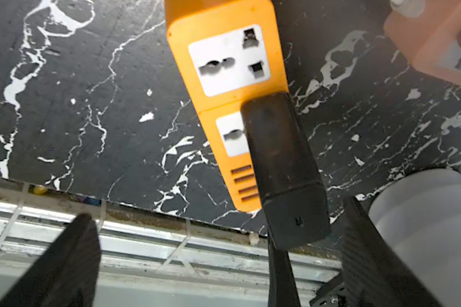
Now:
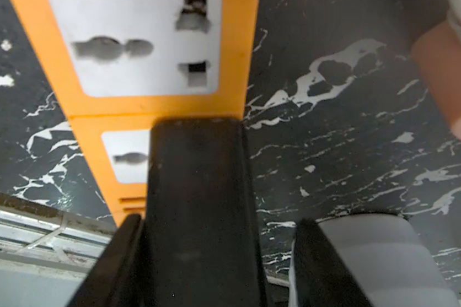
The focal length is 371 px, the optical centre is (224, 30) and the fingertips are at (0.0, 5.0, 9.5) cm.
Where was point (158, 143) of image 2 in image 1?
[246, 117]
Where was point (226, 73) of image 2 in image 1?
[272, 66]
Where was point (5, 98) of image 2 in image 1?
[148, 129]
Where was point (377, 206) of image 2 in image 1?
[424, 162]
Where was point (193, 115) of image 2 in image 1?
[261, 95]
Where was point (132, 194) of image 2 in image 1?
[239, 164]
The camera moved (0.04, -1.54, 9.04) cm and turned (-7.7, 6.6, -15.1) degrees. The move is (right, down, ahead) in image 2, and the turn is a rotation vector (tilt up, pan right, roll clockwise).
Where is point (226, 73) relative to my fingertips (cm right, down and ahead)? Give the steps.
In image 1: (272, 66)
Lens distortion: small
Corrected for the turn = (272, 66) rotated by (7.7, -6.6, 15.1) degrees = (225, 22)
Parallax in y = 22 - 73 = -51 px
Pixels from centre = 22 - 30 = -8 px
Depth = (focal length × move down - pixels from centre × move ahead) / parallax = (371 × (-1.54) - (-8) × 9.04) / (-51) = (-571.34 - (-72.32)) / (-51) = -499.02 / (-51) = 9.8 cm
Right of the camera = (x - centre x) × depth / focal length = (226 - 224) × 9.8 / 371 = 0.1 cm
Down from the camera = (y - centre y) × depth / focal length = (73 - 30) × 9.8 / 371 = 1.1 cm
Offset = (right, down, depth) - fingertips = (0.1, 1.1, 9.8) - (0.0, 5.0, 9.5) = (0.1, -3.9, 0.3) cm
Between the fingers? no
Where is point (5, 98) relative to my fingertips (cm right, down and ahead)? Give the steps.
In image 1: (148, 129)
Lens distortion: small
Corrected for the turn = (148, 129) rotated by (7.7, -6.6, 15.1) degrees = (88, 51)
Parallax in x = 88 - 5 = 83 px
Pixels from centre = 88 - 224 = -136 px
Depth = (focal length × move right - pixels from centre × move ahead) / parallax = (371 × 0.04 - (-136) × 9.04) / 83 = (14.84 - (-1229.44)) / 83 = 1244.28 / 83 = 15.0 cm
Right of the camera = (x - centre x) × depth / focal length = (5 - 224) × 15.0 / 371 = -8.9 cm
Down from the camera = (y - centre y) × depth / focal length = (98 - 30) × 15.0 / 371 = 2.7 cm
Offset = (right, down, depth) - fingertips = (-8.9, 2.7, 15.0) - (0.0, 5.0, 9.5) = (-8.9, -2.3, 5.5) cm
Between the fingers? no
